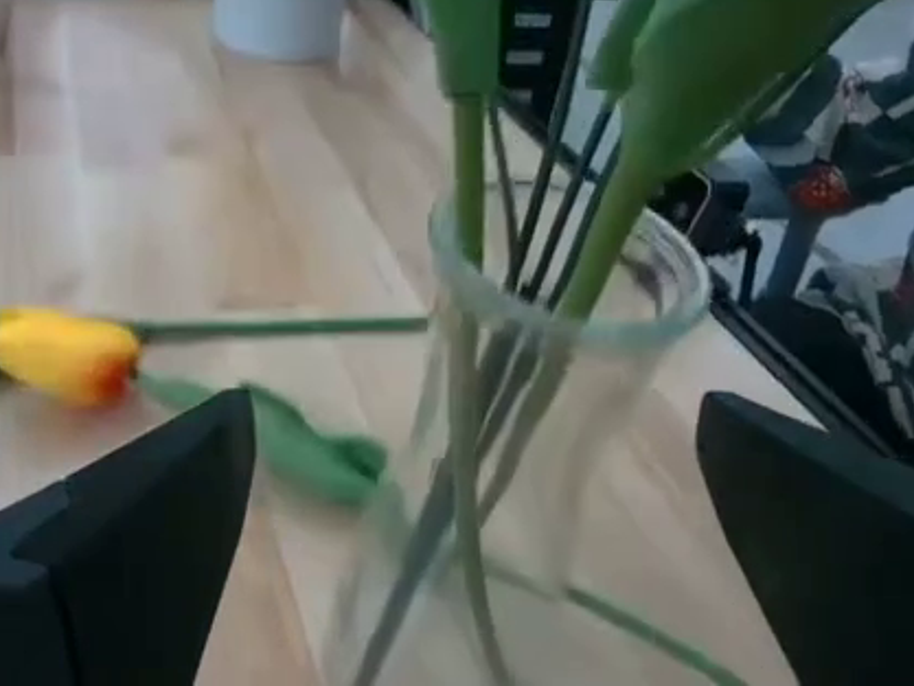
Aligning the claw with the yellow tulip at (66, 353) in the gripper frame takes 12.7 cm left and 4.2 cm down.
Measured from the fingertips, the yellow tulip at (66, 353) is 17.9 cm away.
